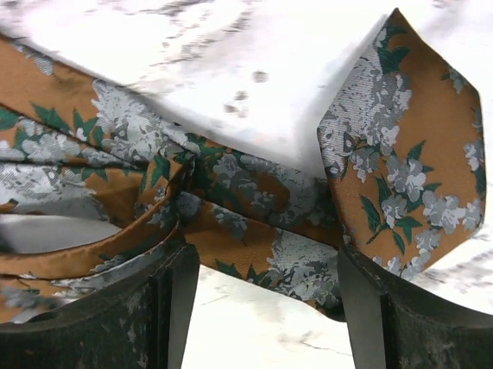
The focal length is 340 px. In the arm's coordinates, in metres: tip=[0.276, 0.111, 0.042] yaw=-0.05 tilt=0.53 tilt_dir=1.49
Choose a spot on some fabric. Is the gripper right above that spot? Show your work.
Fabric: at (87, 153)
Where the gripper would land: (266, 235)
Gap right in the image ~ -0.080 m
Gap up in the image ~ 0.043 m
Image right, in the arm's axes = (cos(yaw), sin(yaw)) = (cos(-0.05), sin(-0.05)) = (0.999, -0.050)
Image up, in the arm's axes = (-sin(yaw), cos(yaw)) = (0.050, 0.999)
Move = gap right * image right + gap up * image up = -0.080 * (0.999, -0.050) + 0.043 * (0.050, 0.999) = (-0.078, 0.047) m
New position = tip + move = (0.276, 0.111) + (-0.078, 0.047) = (0.198, 0.158) m
Distance to move = sqrt((-0.078)**2 + 0.047**2) = 0.091 m
Lined up (within 0.02 m)? 0.091 >= 0.02, so no
